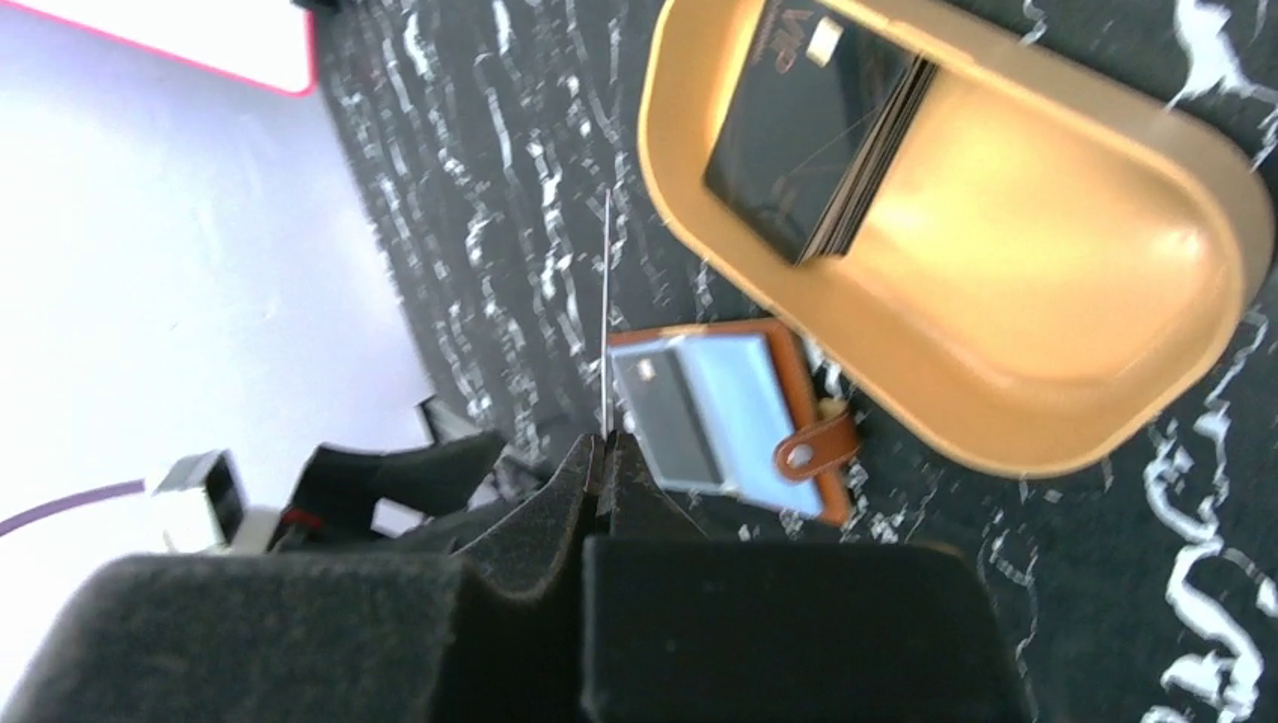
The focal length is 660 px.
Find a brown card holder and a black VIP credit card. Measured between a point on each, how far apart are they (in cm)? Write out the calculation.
Brown card holder: at (810, 455), depth ≈ 27.6 cm
Black VIP credit card: at (832, 86), depth ≈ 20.5 cm
Difference across the image ≈ 12.6 cm
Depth difference = 27.6 - 20.5 = 7.1 cm
Distance = sqrt(difference across the image^2 + depth difference^2) = sqrt(12.6^2 + 7.1^2) = 14.5 cm
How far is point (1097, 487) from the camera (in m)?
0.219
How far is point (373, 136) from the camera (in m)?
0.596
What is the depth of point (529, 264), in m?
0.464
